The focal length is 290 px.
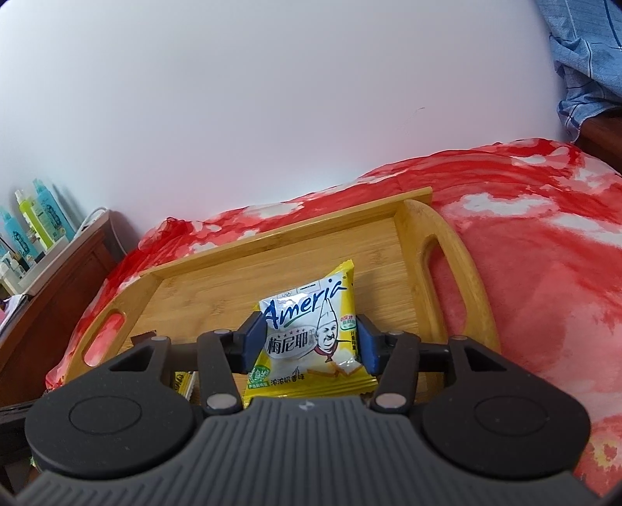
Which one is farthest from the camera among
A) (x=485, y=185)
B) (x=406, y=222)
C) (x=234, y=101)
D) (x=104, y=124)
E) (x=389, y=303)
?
(x=104, y=124)

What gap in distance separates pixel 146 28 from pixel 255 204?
1.349ft

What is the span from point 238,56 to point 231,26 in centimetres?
5.6

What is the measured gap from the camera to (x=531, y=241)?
17.9cm

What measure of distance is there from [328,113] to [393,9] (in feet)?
0.656

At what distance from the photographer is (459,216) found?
0.244m

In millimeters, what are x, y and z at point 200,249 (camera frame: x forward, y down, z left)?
(423, 3, 164)

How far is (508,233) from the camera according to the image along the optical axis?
0.646 feet

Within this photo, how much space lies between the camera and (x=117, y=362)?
67 millimetres

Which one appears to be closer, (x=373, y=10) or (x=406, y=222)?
(x=406, y=222)

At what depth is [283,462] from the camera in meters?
0.040

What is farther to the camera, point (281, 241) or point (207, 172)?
point (207, 172)

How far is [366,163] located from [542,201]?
291 mm

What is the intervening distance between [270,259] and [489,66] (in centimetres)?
42.5

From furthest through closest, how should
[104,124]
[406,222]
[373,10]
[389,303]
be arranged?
[104,124] > [373,10] > [406,222] > [389,303]

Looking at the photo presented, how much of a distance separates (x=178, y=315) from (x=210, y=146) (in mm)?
327

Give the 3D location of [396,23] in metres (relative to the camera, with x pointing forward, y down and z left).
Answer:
(0.310, -0.322, -0.128)

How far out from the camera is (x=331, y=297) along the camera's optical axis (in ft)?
0.484

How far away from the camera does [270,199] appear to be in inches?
20.57

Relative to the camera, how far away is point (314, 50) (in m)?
0.358

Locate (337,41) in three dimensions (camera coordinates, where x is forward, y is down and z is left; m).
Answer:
(0.345, -0.300, -0.043)

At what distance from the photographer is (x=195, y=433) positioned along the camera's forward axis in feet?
0.155

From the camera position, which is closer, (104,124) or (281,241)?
(281,241)
